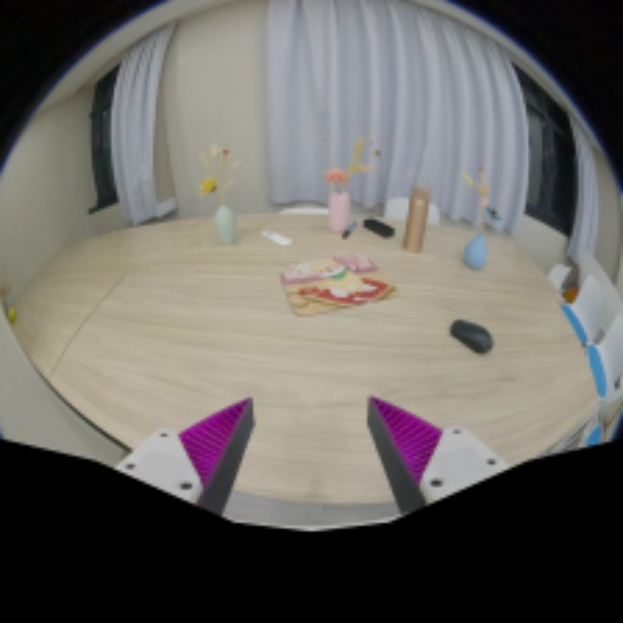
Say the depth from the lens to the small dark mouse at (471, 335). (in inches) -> About 16.4 inches.
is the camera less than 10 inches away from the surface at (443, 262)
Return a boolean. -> False
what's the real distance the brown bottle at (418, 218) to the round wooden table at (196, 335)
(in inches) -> About 26.8 inches.
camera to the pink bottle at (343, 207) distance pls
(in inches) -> About 29.7 inches.
